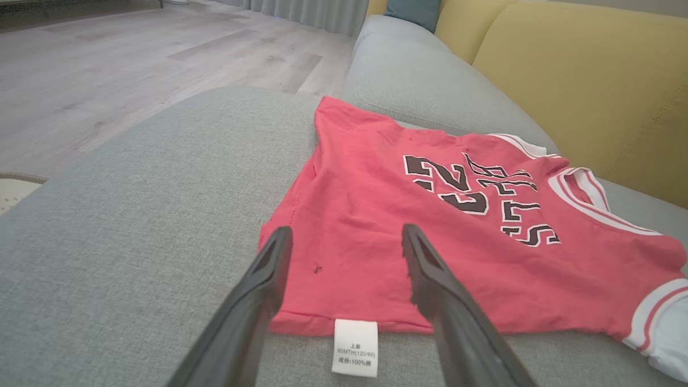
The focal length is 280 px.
depth reading for the point at (217, 187) (cm) ... 24.0
estimated depth of the point at (573, 241) (cm) ... 26.5
nearer the camera, the point at (258, 118) or the point at (243, 299) ... point at (243, 299)
the point at (73, 73) observed depth (cm) ... 115.0
Euclidean distance the point at (652, 214) to the point at (258, 118) (cm) ... 57.2
